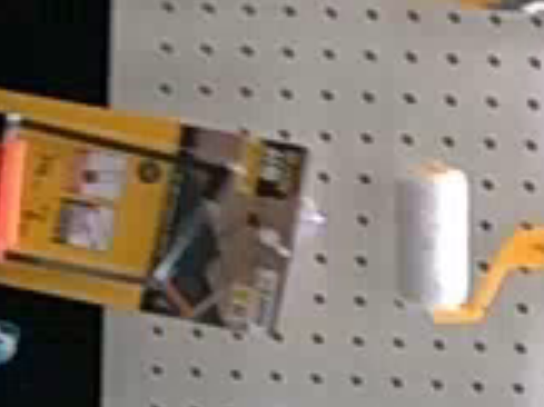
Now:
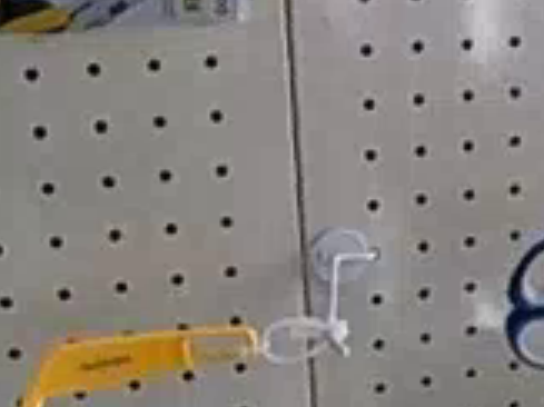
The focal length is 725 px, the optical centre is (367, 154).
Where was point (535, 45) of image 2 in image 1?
out of view
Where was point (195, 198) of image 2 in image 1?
out of view
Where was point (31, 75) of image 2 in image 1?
[492, 63]
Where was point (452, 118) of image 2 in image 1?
out of view
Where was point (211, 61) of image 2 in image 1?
out of view
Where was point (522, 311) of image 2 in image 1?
out of view
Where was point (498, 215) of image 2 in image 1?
out of view
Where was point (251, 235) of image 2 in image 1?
out of view
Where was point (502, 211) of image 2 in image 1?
out of view
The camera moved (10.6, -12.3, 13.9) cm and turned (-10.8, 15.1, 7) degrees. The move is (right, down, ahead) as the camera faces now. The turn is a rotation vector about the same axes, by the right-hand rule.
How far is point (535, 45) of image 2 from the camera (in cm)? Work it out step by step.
Same point in image 1: out of view, so can't triangulate
Depth ≈ 41.6 cm
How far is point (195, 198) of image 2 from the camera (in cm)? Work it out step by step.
Same point in image 1: out of view, so can't triangulate
Depth ≈ 38.6 cm
